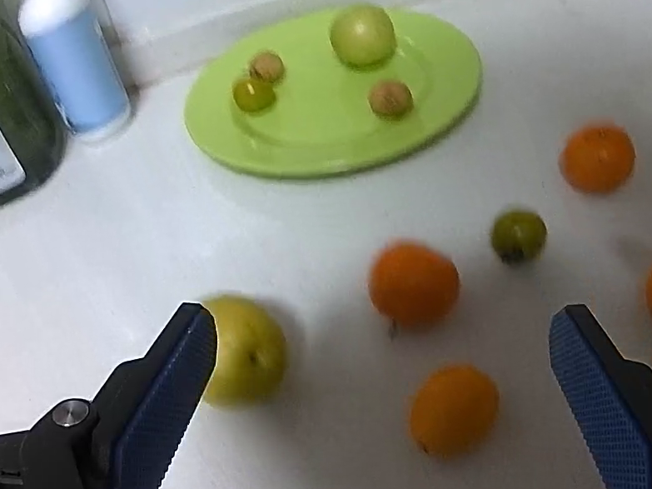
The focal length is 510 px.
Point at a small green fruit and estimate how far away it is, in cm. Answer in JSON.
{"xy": [518, 236], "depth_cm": 23.3}
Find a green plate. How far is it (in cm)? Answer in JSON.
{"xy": [306, 142], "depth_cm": 33.1}
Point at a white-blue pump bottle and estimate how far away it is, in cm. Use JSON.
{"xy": [72, 51], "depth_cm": 31.9}
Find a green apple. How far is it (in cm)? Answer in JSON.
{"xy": [361, 36], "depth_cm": 36.8}
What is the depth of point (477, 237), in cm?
26.4
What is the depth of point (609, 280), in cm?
23.2
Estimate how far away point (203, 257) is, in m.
0.274
